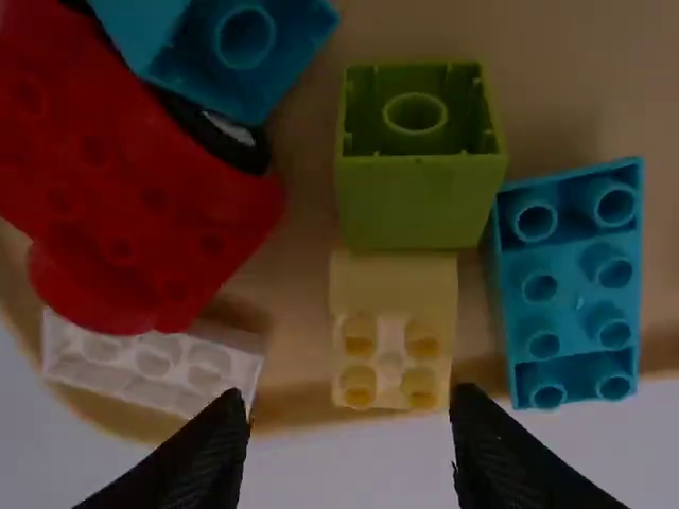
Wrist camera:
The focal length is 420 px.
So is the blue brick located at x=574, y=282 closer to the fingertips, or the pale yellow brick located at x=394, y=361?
It's the pale yellow brick.
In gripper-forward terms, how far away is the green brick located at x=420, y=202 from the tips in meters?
Looks like 0.012 m.
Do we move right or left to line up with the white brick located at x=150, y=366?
Left.
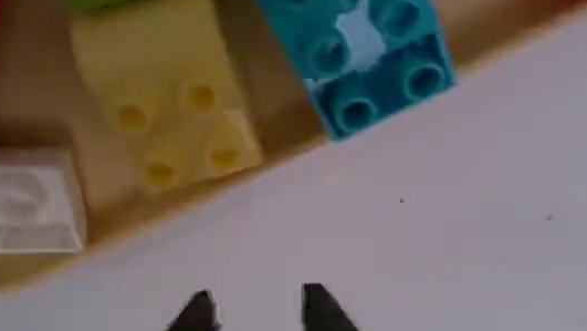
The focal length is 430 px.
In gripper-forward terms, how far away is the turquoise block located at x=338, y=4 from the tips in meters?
Looks like 0.022 m.
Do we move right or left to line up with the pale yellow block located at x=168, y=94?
Left.
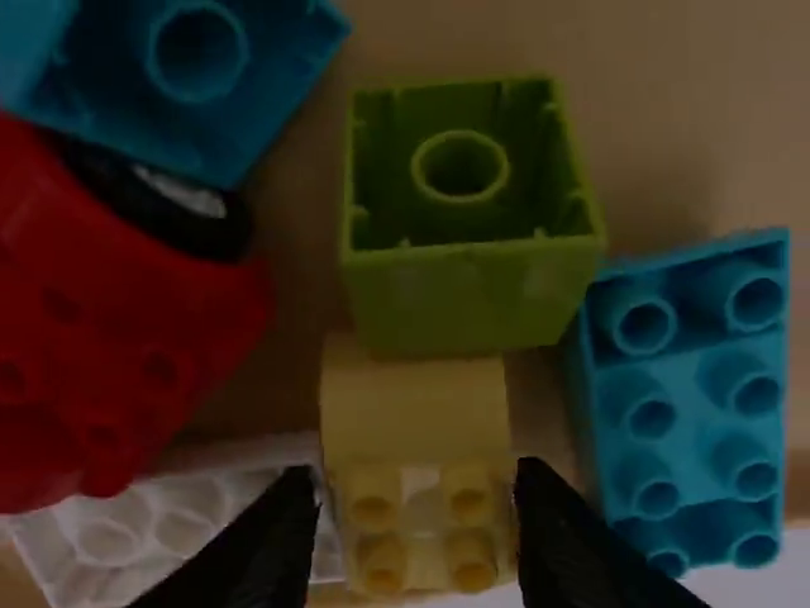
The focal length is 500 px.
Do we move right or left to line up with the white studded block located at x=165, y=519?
Left.
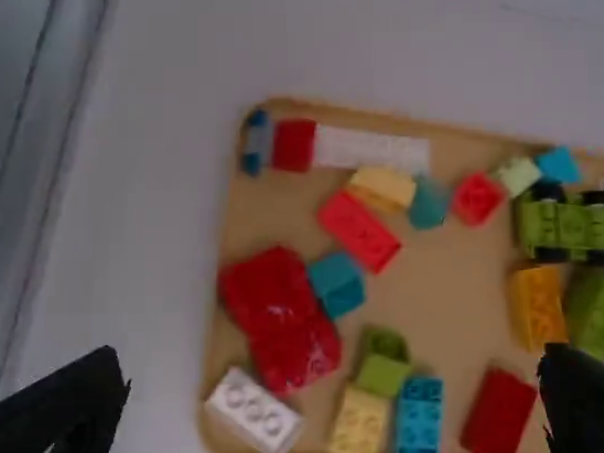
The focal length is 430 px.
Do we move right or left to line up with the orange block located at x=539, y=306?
Right.
